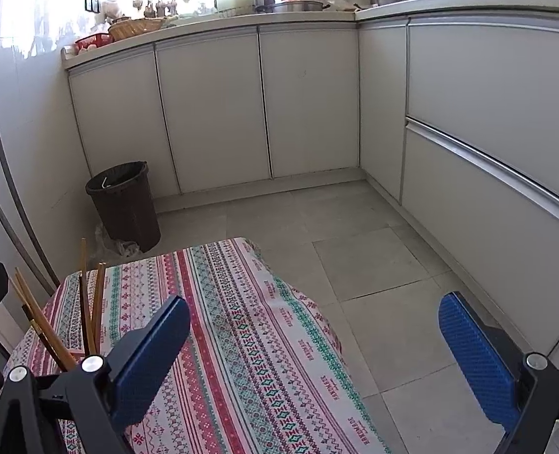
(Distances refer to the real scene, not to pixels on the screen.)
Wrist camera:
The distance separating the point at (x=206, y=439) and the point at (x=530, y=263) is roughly six hundred fifty-three millimetres.
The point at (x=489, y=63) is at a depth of four hundred sixty-seven millimetres.
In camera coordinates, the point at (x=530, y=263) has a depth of four hundred seventy-eight millimetres.
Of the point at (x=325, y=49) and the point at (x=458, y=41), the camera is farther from the point at (x=325, y=49).
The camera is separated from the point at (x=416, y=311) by seven hundred fifty-two millimetres.
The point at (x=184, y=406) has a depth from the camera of three hundred forty-nine millimetres.
